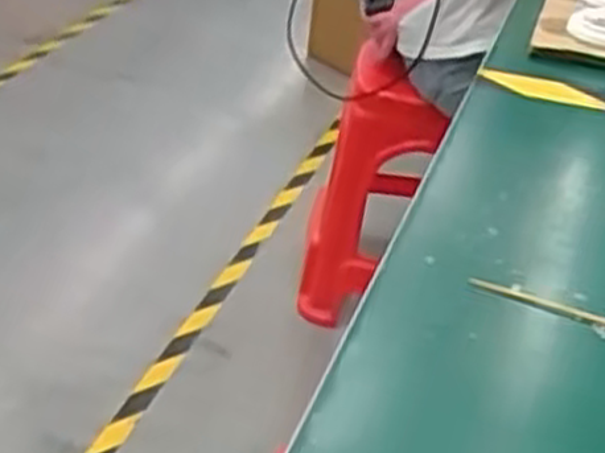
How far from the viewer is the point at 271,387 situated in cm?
178.7

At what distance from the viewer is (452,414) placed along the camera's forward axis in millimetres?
493

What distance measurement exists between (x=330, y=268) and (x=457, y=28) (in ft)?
1.61

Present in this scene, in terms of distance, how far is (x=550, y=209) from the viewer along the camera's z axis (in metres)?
0.68

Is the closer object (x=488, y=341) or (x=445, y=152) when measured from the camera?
(x=488, y=341)

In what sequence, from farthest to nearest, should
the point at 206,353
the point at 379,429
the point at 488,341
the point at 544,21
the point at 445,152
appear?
the point at 206,353
the point at 544,21
the point at 445,152
the point at 488,341
the point at 379,429

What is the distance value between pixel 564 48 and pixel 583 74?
7.3 cm

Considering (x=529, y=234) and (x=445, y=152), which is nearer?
(x=529, y=234)

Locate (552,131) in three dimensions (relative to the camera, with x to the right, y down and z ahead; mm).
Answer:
(197, -74, 810)

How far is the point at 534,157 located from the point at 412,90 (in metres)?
0.96

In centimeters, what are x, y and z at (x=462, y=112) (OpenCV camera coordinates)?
(12.9, -9.0, 82.2)

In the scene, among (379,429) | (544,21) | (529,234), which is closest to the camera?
(379,429)

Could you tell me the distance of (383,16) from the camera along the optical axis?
5.579ft

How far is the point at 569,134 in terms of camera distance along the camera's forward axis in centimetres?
80.9

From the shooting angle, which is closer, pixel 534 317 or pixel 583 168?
pixel 534 317

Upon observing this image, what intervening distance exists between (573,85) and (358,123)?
0.91 m

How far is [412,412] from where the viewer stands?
49.0 cm

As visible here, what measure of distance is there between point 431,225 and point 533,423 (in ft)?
0.60

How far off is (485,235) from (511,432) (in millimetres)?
190

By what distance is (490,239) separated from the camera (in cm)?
64.4

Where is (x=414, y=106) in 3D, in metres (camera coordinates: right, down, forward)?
(0.188, -0.201, 1.723)

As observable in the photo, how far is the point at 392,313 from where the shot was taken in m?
0.56

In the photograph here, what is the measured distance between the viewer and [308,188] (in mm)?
2249
